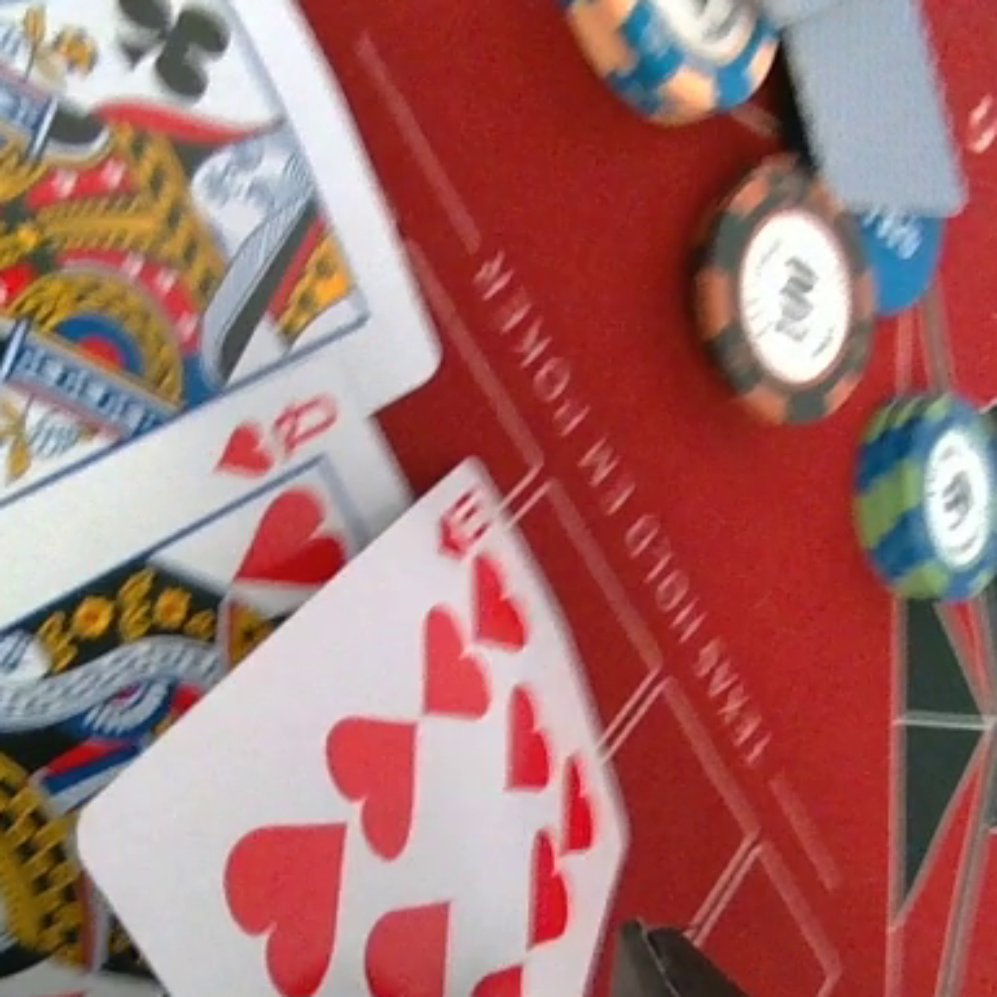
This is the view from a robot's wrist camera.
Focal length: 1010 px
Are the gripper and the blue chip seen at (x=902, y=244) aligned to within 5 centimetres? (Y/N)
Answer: N
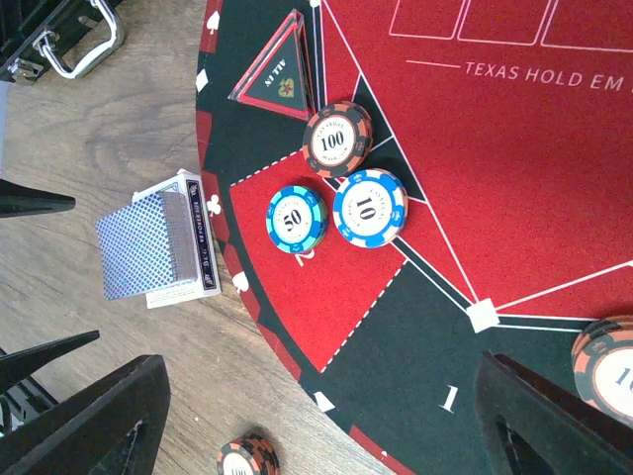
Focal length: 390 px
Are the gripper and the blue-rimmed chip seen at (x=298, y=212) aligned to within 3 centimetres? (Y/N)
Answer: Y
